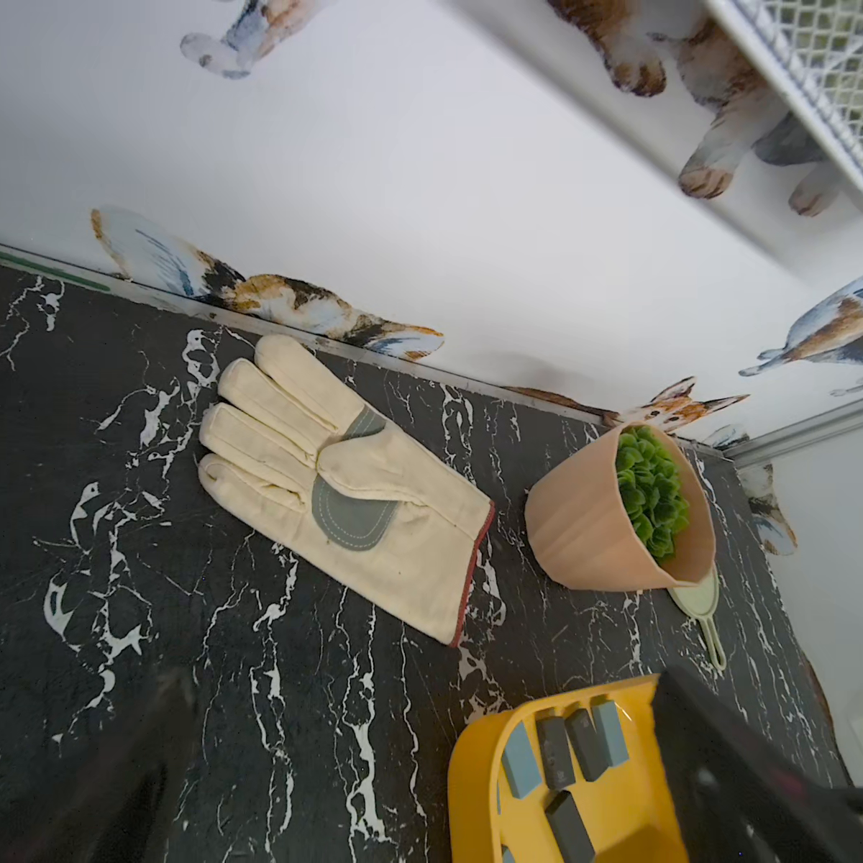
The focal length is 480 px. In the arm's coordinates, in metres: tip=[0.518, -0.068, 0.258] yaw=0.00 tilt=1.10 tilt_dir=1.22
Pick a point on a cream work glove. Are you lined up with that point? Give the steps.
Cream work glove: at (317, 472)
Going straight down, the gripper lands at: (183, 709)
Offset right in the picture ≈ 0.056 m
Offset up in the picture ≈ 0.145 m
Picture right, in the arm's axes = (cos(yaw), sin(yaw)) = (cos(0.00), sin(0.00)) = (1.000, 0.000)
Picture up, in the arm's axes = (-sin(yaw), cos(yaw)) = (0.000, 1.000)
Move = offset right × picture right + offset up × picture up = 0.056 × (1.000, 0.000) + 0.145 × (0.000, 1.000) = (0.056, 0.145) m
Goal = tip + move = (0.518, -0.068) + (0.056, 0.145) = (0.574, 0.077) m
Length of the move = √(0.056² + 0.145²) = 0.155 m
Lined up (within 0.02 m)? 0.155 ≥ 0.02, so no
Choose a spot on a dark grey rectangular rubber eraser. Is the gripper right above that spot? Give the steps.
Dark grey rectangular rubber eraser: at (562, 810)
Going straight down, the gripper lands at: (183, 709)
Offset right in the picture ≈ 0.280 m
Offset up in the picture ≈ -0.061 m
Picture right, in the arm's axes = (cos(yaw), sin(yaw)) = (cos(0.00), sin(0.00)) = (1.000, 0.000)
Picture up, in the arm's axes = (-sin(yaw), cos(yaw)) = (0.000, 1.000)
Move = offset right × picture right + offset up × picture up = 0.280 × (1.000, 0.000) + (-0.061) × (0.000, 1.000) = (0.280, -0.061) m
Goal = tip + move = (0.518, -0.068) + (0.280, -0.061) = (0.798, -0.129) m
Length of the move = √(0.280² + (-0.061)²) = 0.287 m
Lined up (within 0.02 m)? 0.287 ≥ 0.02, so no
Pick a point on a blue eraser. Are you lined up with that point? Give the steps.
Blue eraser: at (518, 759)
Going straight down, the gripper lands at: (183, 709)
Offset right in the picture ≈ 0.240 m
Offset up in the picture ≈ -0.029 m
Picture right, in the arm's axes = (cos(yaw), sin(yaw)) = (cos(0.00), sin(0.00)) = (1.000, 0.000)
Picture up, in the arm's axes = (-sin(yaw), cos(yaw)) = (0.000, 1.000)
Move = offset right × picture right + offset up × picture up = 0.240 × (1.000, 0.000) + (-0.029) × (0.000, 1.000) = (0.240, -0.029) m
Goal = tip + move = (0.518, -0.068) + (0.240, -0.029) = (0.758, -0.097) m
Length of the move = √(0.240² + (-0.029)²) = 0.242 m
Lined up (within 0.02 m)? 0.242 ≥ 0.02, so no
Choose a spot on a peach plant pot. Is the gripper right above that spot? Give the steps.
Peach plant pot: at (590, 552)
Going straight down, the gripper lands at: (183, 709)
Offset right in the picture ≈ 0.271 m
Offset up in the picture ≈ 0.107 m
Picture right, in the arm's axes = (cos(yaw), sin(yaw)) = (cos(0.00), sin(0.00)) = (1.000, 0.000)
Picture up, in the arm's axes = (-sin(yaw), cos(yaw)) = (0.000, 1.000)
Move = offset right × picture right + offset up × picture up = 0.271 × (1.000, 0.000) + 0.107 × (0.000, 1.000) = (0.271, 0.107) m
Goal = tip + move = (0.518, -0.068) + (0.271, 0.107) = (0.789, 0.039) m
Length of the move = √(0.271² + 0.107²) = 0.291 m
Lined up (within 0.02 m)? 0.291 ≥ 0.02, so no
